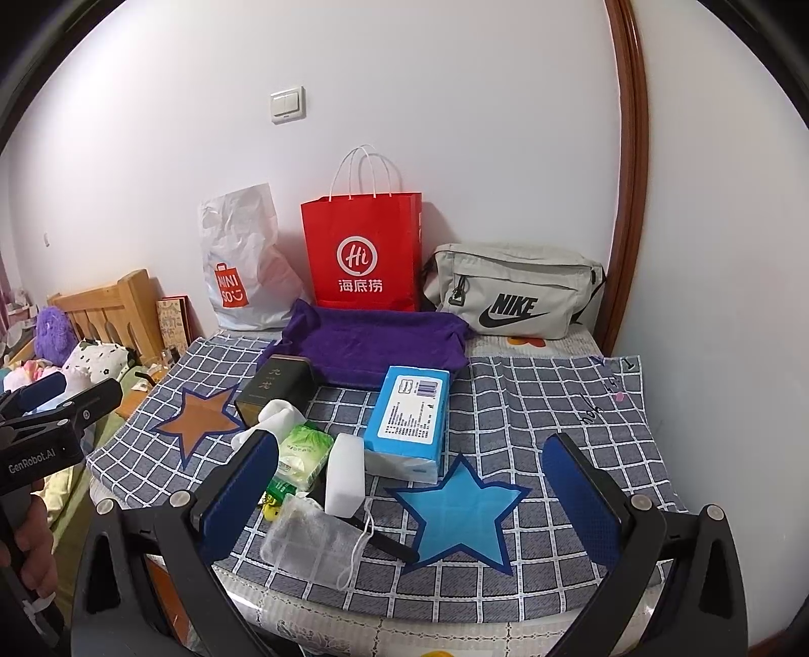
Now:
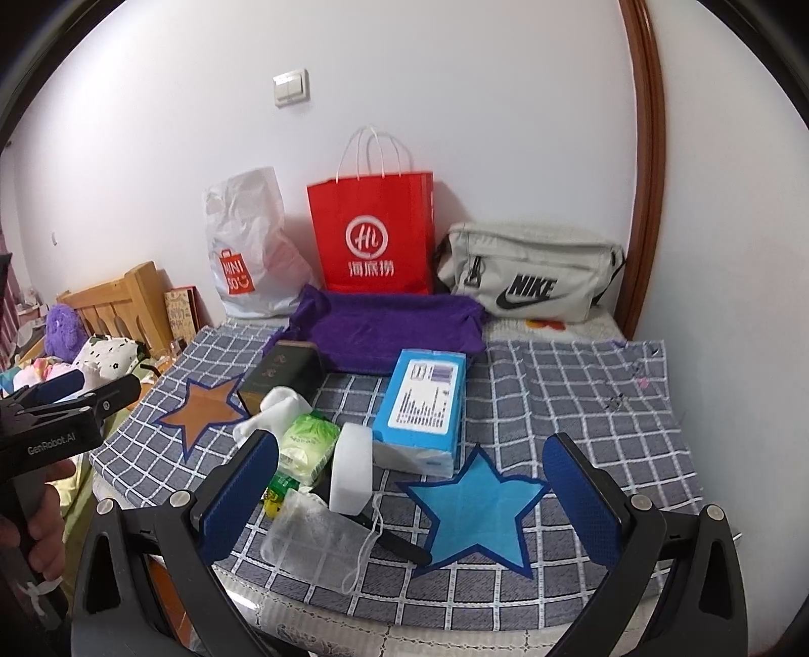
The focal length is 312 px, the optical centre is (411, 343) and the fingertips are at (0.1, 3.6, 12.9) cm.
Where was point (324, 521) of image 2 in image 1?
[320, 523]
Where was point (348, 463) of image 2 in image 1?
[342, 470]
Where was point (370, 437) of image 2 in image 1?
[362, 446]
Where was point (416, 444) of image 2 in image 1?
[403, 453]
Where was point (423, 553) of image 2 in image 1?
[411, 552]
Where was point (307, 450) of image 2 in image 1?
[303, 458]
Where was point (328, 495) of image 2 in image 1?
[324, 498]
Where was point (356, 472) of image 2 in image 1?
[350, 478]
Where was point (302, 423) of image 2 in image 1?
[298, 433]
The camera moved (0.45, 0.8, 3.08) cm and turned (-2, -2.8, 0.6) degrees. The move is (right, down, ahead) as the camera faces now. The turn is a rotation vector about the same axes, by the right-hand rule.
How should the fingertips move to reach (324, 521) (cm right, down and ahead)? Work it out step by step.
In image 1: (320, 523)
Lens distortion: too large to triangulate
Depth ≈ 26.4 cm
Right of the camera ≈ -8.6 cm
Down from the camera ≈ 17.6 cm
From the fingertips = (right, down, depth) - fingertips = (-8.6, 17.6, 26.4) - (0.1, 3.6, 12.9) = (-8.7, 14.0, 13.5) cm
If I closed now, would that point be between the fingertips? no
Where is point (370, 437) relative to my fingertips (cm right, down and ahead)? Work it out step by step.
In image 1: (362, 446)
Lens distortion: small
With the camera's turn undone = (362, 446) rotated by (2, 2.8, -0.6) degrees = (379, 434)
Parallax in x = 379 - 370 = 9 px, too small to triangulate
Depth ≈ 29.4 cm
Right of the camera ≈ -4.0 cm
Down from the camera ≈ 9.2 cm
From the fingertips = (right, down, depth) - fingertips = (-4.0, 9.2, 29.4) - (0.1, 3.6, 12.9) = (-4.1, 5.6, 16.5) cm
If I closed now, would that point be between the fingertips? no
